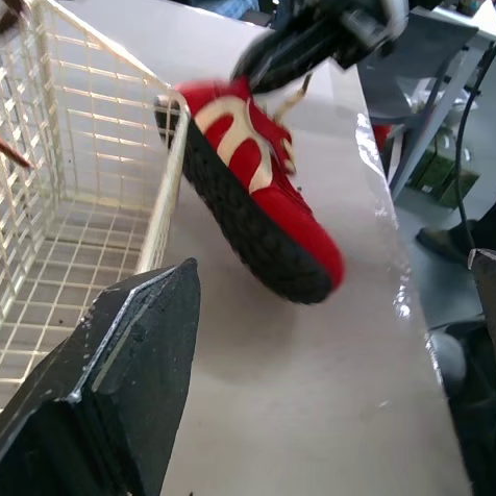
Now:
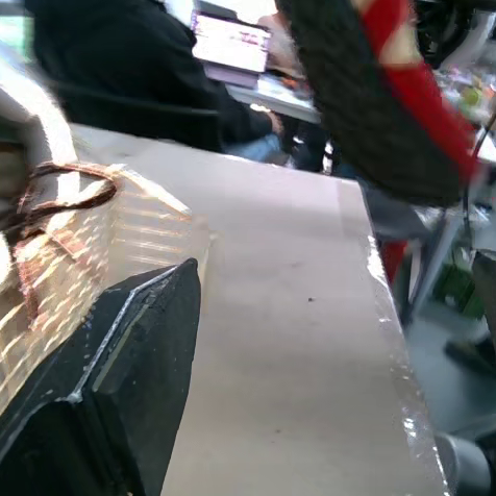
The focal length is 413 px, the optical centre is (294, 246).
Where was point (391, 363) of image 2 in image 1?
[388, 262]
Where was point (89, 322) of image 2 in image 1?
on the gripper
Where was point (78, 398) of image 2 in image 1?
on the gripper
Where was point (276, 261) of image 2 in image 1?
hidden
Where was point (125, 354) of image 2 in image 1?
on the gripper
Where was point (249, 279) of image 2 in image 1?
hidden
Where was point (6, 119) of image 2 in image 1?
out of view
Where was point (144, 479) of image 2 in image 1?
on the gripper
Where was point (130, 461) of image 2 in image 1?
on the gripper
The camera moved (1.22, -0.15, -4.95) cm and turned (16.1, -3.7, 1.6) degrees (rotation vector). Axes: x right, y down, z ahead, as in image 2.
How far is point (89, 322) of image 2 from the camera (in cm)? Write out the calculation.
Same point in image 1: it moves with the camera, so can't triangulate
Depth ≈ 6.5 cm
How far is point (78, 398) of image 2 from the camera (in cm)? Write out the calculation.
Same point in image 1: it moves with the camera, so can't triangulate
Depth ≈ 5.5 cm
